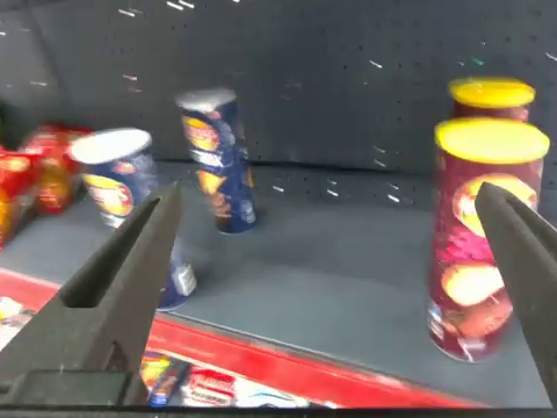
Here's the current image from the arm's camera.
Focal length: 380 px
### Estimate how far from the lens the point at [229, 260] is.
approx. 53.1 cm

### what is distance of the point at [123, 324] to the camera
approx. 8.4 cm

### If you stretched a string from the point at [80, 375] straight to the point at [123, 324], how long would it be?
approx. 2.0 cm

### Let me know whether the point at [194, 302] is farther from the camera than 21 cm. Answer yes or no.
yes

